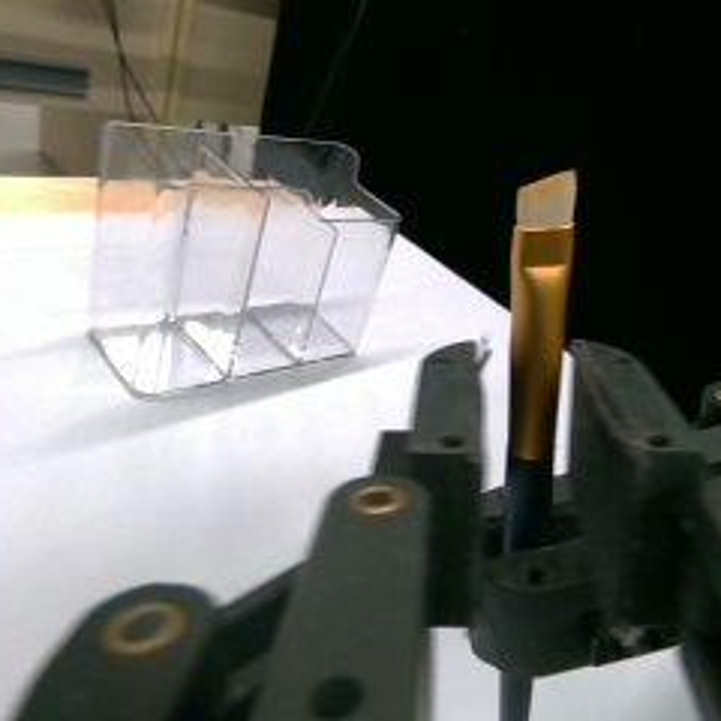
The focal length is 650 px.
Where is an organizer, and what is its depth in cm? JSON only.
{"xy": [241, 229], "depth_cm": 26.5}
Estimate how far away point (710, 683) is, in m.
0.068
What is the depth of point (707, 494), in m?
0.070
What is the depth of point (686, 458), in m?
0.073
